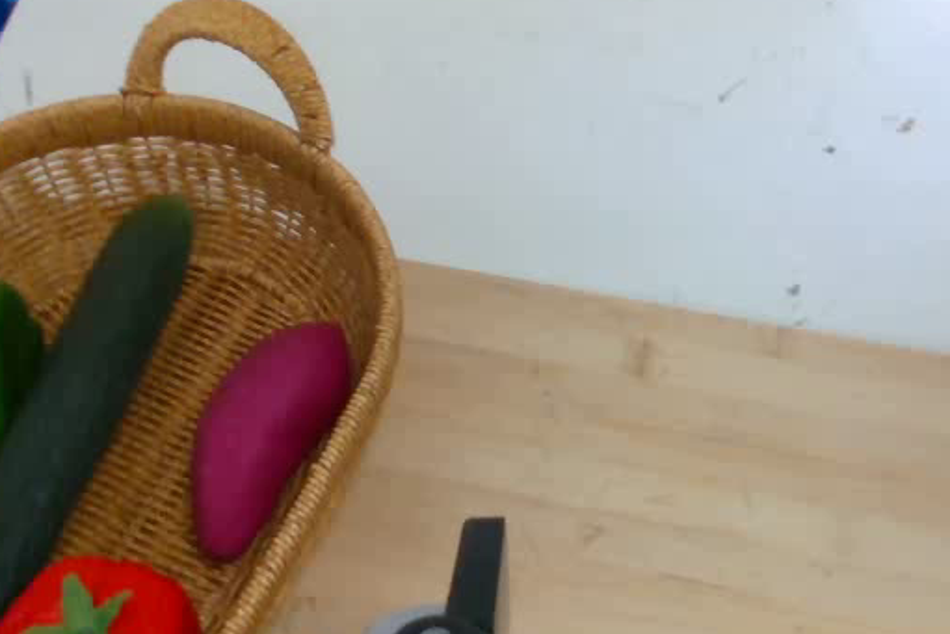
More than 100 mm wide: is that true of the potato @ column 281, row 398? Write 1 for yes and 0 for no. 0
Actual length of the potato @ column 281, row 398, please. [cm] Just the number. 11
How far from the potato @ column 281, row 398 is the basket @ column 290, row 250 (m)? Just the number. 0.10
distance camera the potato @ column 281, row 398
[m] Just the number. 0.49
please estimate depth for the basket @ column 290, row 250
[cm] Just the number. 56
